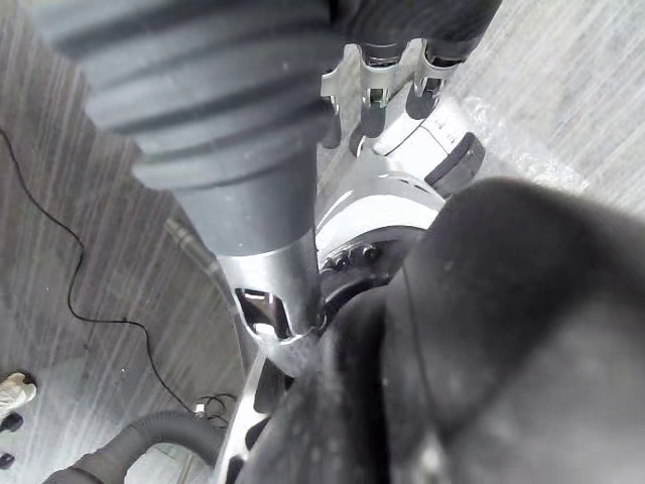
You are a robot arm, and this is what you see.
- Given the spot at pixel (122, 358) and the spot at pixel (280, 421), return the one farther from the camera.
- the spot at pixel (122, 358)
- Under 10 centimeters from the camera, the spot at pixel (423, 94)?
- no
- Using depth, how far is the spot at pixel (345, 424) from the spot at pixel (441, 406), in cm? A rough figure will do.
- 2 centimeters
